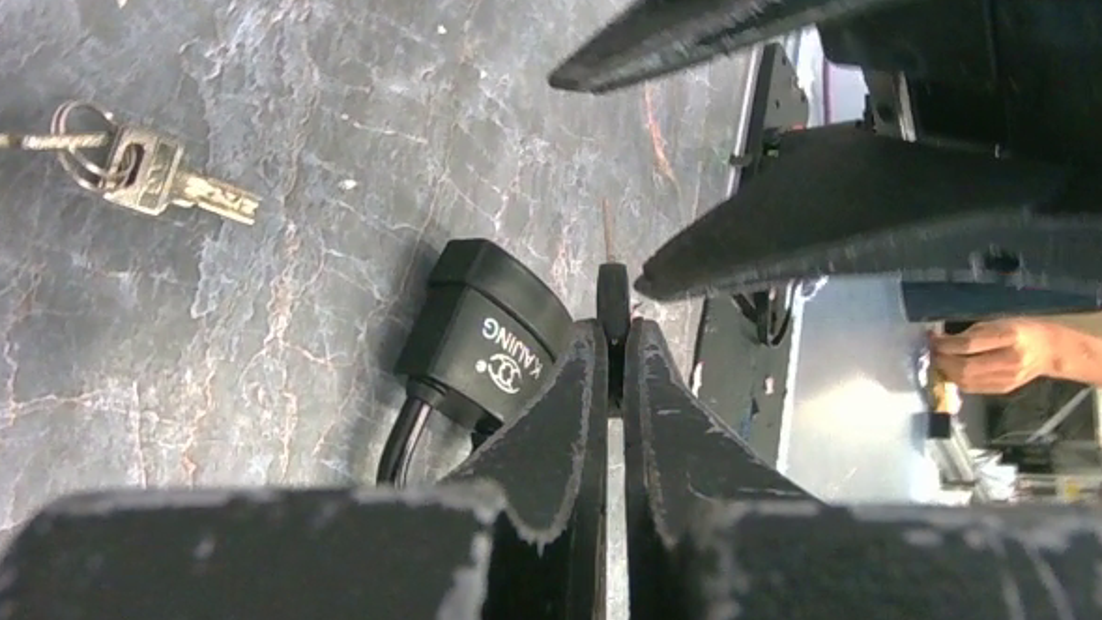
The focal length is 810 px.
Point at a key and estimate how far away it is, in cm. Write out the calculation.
Pixel: (150, 184)
Opposite edges: (110, 160), (257, 209)
Apparent size = sqrt((257 - 110)^2 + (209 - 160)^2) = 155 px
Physical size ≈ 3.7 cm
Distance from the camera = focal length * physical size / apparent size = 810 * 3.7 / 155 = 19.3 cm
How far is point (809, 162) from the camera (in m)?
0.212
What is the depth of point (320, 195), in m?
0.233
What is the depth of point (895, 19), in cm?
19.0
